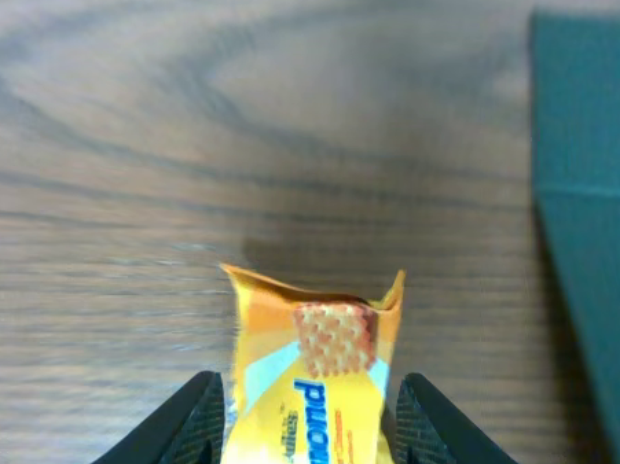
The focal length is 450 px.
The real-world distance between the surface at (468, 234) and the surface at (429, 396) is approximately 3.9 inches.
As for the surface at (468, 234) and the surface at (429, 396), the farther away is the surface at (468, 234).
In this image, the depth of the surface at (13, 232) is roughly 6.4 inches.
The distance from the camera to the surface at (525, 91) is 7.1 inches.
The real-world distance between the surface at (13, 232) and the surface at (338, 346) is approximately 5.0 inches.
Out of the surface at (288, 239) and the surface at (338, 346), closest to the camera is the surface at (338, 346).
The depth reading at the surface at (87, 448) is 5.9 inches.
